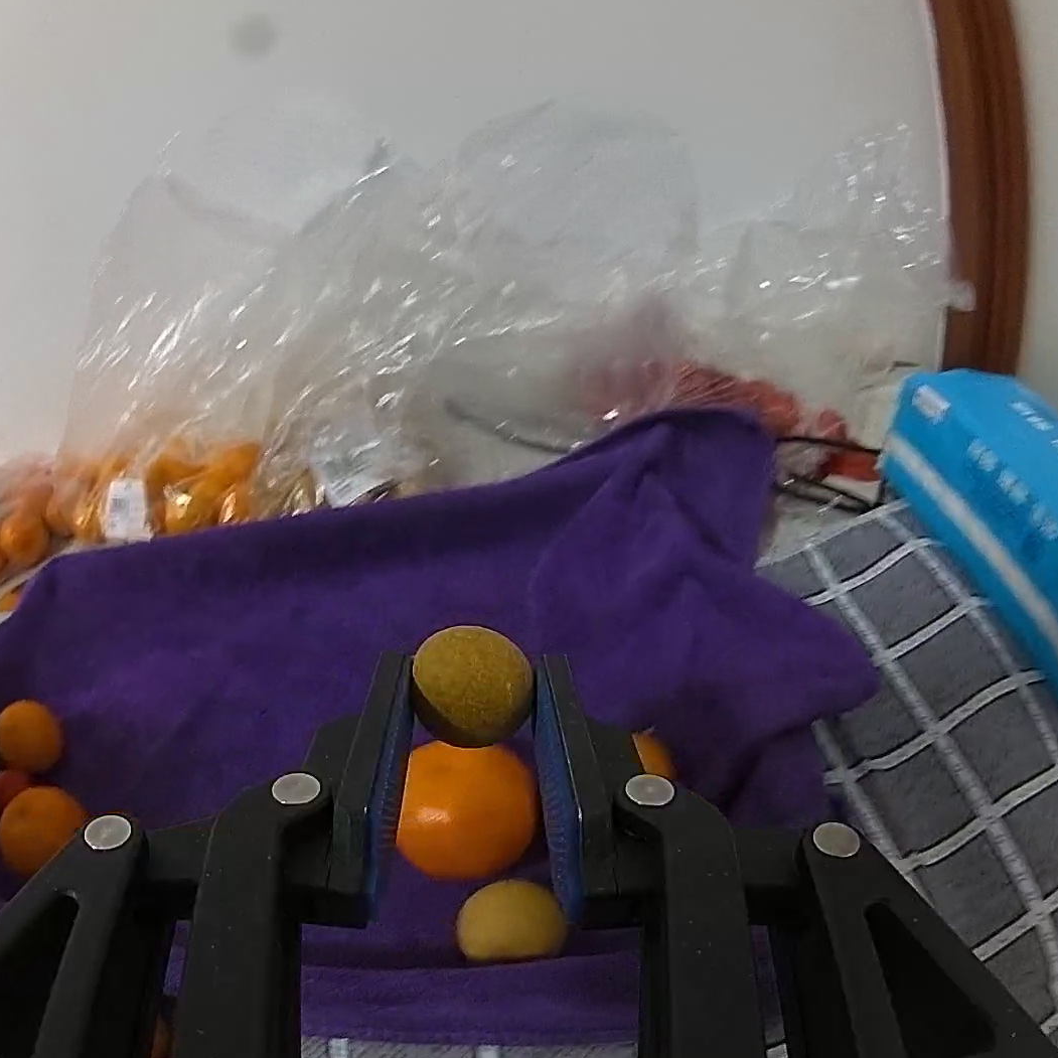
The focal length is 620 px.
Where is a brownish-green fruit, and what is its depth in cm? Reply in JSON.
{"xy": [472, 686], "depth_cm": 10.8}
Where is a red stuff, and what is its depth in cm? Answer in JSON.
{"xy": [724, 389], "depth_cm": 31.7}
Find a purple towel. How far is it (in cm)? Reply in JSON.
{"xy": [281, 615], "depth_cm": 27.7}
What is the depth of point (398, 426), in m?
0.307
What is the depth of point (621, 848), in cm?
7.2
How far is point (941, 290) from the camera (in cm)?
27.4
